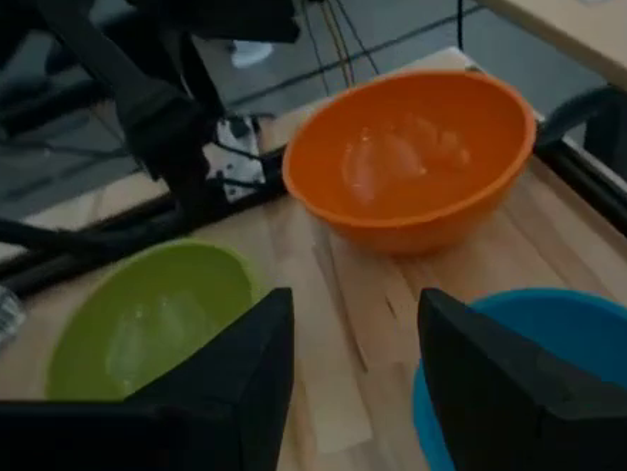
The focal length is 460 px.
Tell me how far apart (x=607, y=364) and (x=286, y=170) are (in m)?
0.295

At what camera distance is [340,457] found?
1.111 ft

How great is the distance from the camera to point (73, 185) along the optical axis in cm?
216.8

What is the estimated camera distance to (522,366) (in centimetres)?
7.0

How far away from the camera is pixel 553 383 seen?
64 mm

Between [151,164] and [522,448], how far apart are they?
17.92 inches

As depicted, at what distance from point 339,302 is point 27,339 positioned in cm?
37.4

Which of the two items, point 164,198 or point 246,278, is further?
point 164,198

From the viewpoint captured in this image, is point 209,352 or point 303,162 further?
point 303,162

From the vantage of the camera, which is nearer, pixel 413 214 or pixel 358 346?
pixel 358 346

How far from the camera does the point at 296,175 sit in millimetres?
445

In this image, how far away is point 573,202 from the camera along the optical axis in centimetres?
43.5

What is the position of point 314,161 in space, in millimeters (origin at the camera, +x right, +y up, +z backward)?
(1, 78, -489)

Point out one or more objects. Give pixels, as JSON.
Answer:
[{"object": "blue bowl", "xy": [576, 356]}]

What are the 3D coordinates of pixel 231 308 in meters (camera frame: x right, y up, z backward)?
(-0.077, -0.067, -0.427)

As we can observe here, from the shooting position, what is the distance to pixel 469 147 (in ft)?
1.540

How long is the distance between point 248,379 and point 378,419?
0.314 m

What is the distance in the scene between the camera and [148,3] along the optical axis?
1.031 ft
